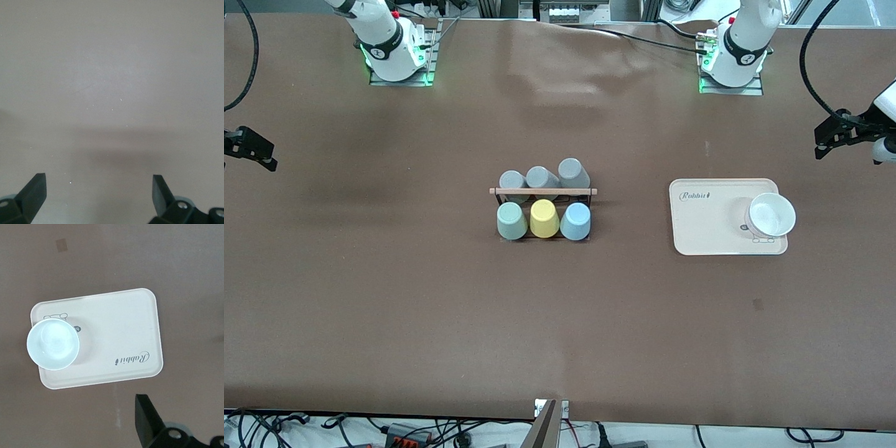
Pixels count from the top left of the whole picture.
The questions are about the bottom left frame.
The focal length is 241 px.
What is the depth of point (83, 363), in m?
0.594
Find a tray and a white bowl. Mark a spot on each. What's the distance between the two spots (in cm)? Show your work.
Tray: pixel (128, 312), depth ≈ 58.2 cm
White bowl: pixel (53, 344), depth ≈ 58.0 cm
Difference in the image plane ≈ 19.5 cm
Depth difference = 58.2 − 58.0 = 0.2 cm
Total distance = √(difference in the image plane² + depth difference²) = √(19.5² + 0.2²) = 19.5 cm
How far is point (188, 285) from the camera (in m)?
0.576
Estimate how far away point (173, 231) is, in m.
0.567
